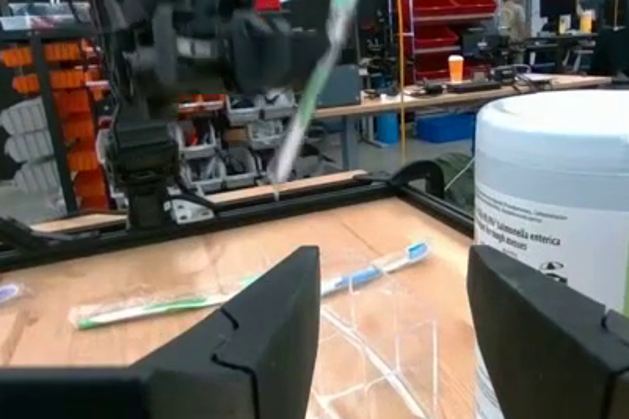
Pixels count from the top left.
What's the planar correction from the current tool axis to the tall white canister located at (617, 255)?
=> 3.6 inches to the right, then 1.4 inches down
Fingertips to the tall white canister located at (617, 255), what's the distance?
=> 4.7 inches
